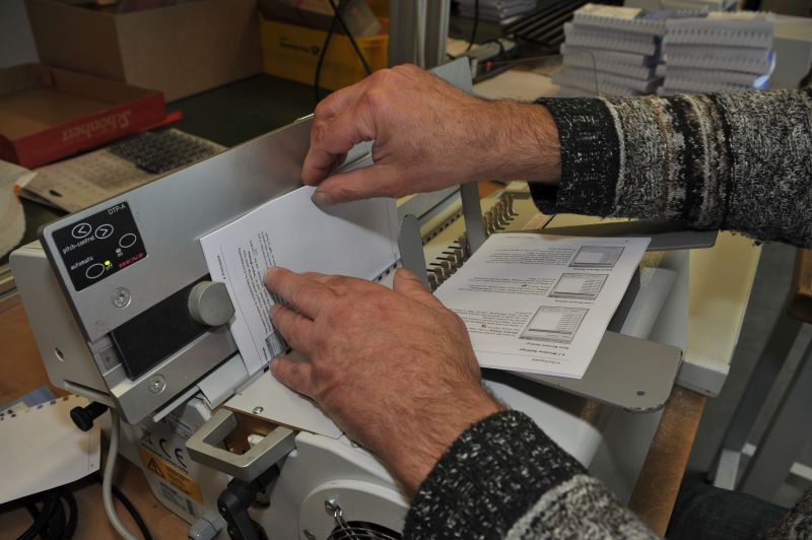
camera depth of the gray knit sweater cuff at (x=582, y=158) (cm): 71.1
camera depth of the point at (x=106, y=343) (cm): 56.1
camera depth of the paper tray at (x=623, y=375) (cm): 59.0
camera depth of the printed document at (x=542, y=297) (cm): 66.0
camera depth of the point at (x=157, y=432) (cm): 65.0
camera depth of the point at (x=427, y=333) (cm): 58.8
